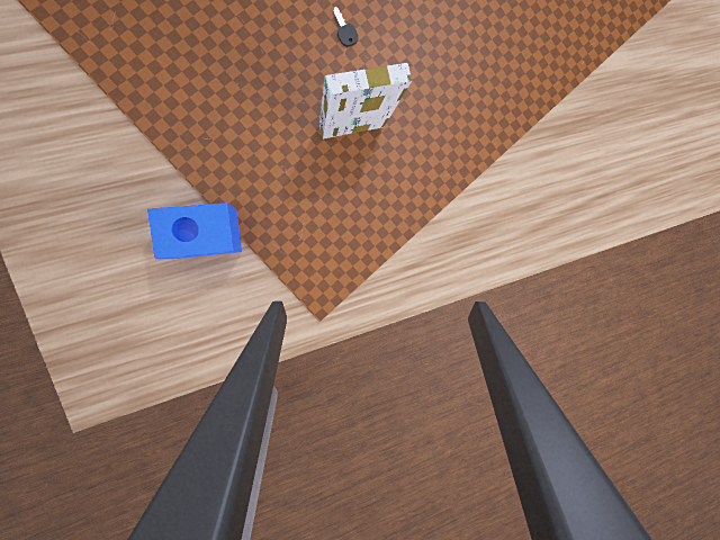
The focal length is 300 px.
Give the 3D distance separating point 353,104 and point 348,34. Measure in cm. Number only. 11.7
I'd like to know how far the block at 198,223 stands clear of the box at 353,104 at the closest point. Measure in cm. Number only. 11.2
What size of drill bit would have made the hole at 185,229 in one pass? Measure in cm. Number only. 2.1
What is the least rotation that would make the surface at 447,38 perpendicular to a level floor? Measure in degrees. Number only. 90
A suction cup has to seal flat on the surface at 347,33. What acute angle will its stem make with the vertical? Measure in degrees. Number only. 1
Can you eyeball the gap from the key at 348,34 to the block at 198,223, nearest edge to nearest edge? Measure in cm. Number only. 20.0
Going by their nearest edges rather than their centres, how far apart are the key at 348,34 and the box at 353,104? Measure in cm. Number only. 7.1
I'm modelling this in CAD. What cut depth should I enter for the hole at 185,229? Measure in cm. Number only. 1.1
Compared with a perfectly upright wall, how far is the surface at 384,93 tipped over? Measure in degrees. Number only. 0
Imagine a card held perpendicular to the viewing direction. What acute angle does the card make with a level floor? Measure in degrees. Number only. 11
